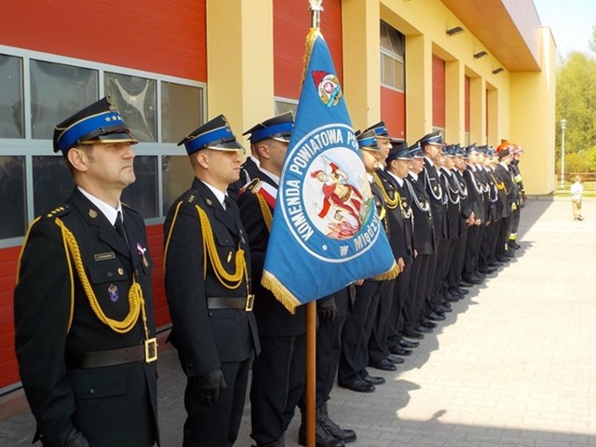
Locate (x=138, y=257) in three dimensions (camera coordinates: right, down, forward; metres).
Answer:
(-0.63, 0.13, 2.83)

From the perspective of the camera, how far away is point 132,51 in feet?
20.5

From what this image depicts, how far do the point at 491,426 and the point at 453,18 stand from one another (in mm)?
15015

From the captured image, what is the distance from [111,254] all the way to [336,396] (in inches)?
124

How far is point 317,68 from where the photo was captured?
401 centimetres

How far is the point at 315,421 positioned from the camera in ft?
13.9

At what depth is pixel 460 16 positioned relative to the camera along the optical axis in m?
18.5

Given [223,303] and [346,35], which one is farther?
[346,35]

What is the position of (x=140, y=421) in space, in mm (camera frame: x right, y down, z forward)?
(-609, 763, 2760)

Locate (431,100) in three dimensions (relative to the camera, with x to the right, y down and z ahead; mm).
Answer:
(2904, -2681, 15547)

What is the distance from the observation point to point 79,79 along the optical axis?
566 centimetres

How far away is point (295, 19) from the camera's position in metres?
8.99

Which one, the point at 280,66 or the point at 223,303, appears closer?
the point at 223,303

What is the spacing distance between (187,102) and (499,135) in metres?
23.5

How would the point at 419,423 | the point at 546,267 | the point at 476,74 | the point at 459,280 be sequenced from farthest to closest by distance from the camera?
the point at 476,74
the point at 546,267
the point at 459,280
the point at 419,423

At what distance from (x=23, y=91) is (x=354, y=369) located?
126 inches

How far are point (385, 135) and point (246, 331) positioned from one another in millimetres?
3188

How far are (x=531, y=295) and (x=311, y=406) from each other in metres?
6.64

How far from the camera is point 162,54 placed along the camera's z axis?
6672mm

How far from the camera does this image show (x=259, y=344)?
143 inches

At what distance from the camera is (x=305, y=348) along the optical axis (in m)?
4.21

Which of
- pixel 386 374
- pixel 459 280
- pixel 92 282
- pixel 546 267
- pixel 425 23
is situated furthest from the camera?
pixel 425 23

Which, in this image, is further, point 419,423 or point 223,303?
point 419,423
